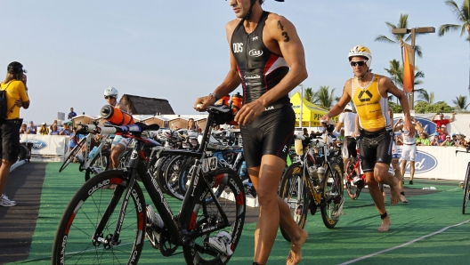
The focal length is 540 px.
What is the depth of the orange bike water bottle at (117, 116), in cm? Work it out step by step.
Endpoints: (100, 112), (134, 121)
Physical size ≈ 22.8 cm
Apparent size = √((134 - 100)² + (121 - 112)²) = 35 px
Distance from the camera = focal length × physical size / apparent size = 540 × 22.8 / 35 = 351.8 cm
